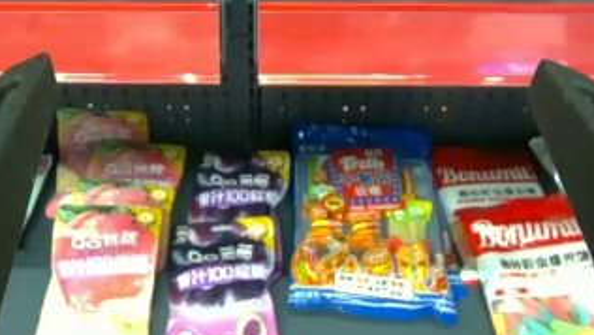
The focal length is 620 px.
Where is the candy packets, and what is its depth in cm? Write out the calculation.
Position in the image: (365, 219)
Opposite edges: (295, 220), (441, 226)
Apparent size = sqrt((441 - 295)^2 + (226 - 220)^2) = 146 px
Real size: about 15.5 cm
Depth = focal length * real size / apparent size = 620 * 15.5 / 146 = 65.8 cm
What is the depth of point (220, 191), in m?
0.696
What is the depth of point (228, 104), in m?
0.739
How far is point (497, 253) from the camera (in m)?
0.625
